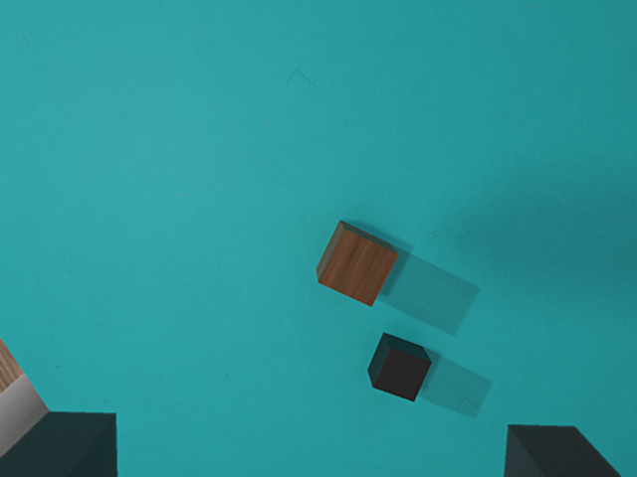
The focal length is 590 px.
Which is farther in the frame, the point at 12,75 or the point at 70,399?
the point at 70,399

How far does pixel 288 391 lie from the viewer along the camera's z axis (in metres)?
0.473

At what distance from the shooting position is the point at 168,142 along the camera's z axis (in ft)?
1.422

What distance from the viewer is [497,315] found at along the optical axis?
0.469 meters

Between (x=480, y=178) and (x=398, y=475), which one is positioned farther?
(x=398, y=475)

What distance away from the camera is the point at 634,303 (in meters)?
0.471

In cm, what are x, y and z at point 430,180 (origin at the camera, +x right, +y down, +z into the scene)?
(8.5, -4.4, 44.6)

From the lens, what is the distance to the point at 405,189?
1.466ft

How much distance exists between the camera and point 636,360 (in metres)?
0.481

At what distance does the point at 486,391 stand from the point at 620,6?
1.022ft

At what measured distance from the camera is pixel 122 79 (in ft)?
1.390

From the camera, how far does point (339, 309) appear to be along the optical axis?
46.2 cm

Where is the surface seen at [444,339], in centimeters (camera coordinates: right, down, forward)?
(10.1, 8.1, 47.0)

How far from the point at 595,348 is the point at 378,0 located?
0.324m

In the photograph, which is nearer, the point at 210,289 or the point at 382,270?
the point at 382,270

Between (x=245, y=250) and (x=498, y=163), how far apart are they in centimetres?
20.5

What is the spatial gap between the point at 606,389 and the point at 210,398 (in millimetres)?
326
